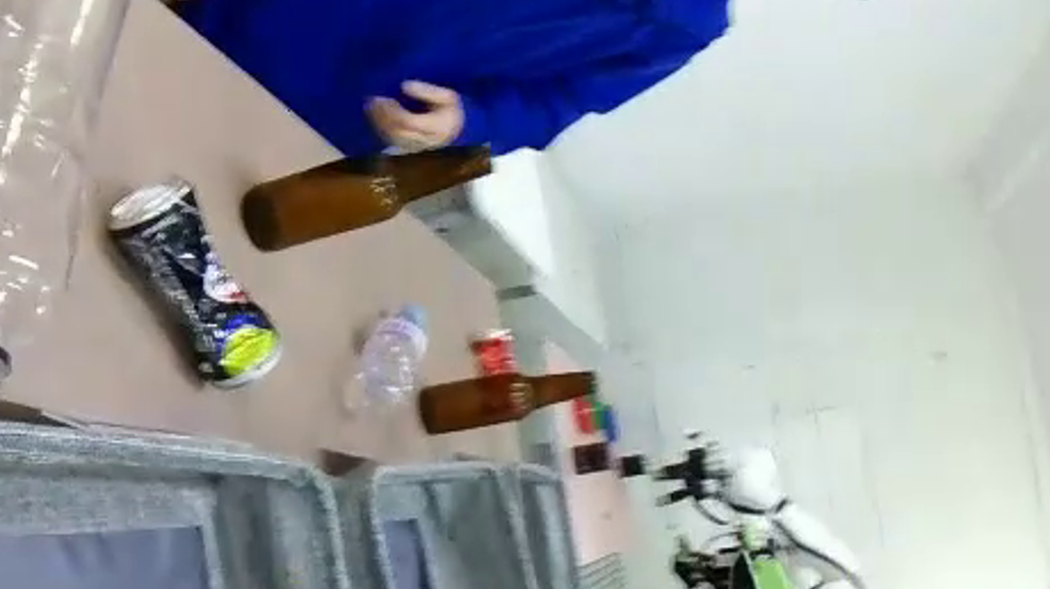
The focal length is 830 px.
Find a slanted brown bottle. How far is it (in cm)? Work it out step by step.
Pixel: (359, 192)
Endpoints: (357, 157), (377, 223)
Span in the image = √((377 − 357)² + (223 − 157)²) = 69 px
Actual span ≈ 5.0 cm
Distance = focal length × actual span / span in the image = 830 × 5.0 / 69 = 60.1 cm
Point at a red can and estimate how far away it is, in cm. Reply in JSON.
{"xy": [496, 348], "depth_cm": 111.2}
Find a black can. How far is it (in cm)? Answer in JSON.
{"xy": [156, 227], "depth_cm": 43.1}
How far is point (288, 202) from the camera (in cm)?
58.7
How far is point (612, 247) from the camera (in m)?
3.447
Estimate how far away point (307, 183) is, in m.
0.583
